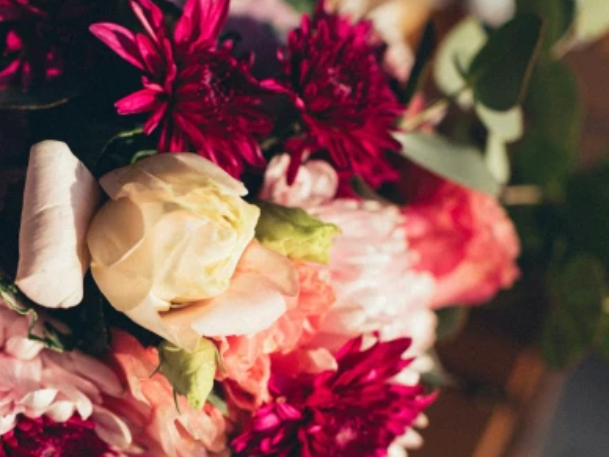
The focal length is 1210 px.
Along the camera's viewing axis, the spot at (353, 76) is 33 centimetres out.
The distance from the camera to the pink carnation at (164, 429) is 32 centimetres.
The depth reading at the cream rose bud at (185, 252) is 28 centimetres.
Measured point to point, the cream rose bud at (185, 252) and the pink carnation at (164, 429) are 5 centimetres apart.
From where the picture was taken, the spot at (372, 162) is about 33 centimetres away.
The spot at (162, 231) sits 28 centimetres from the camera.
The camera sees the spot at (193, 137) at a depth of 30 centimetres.
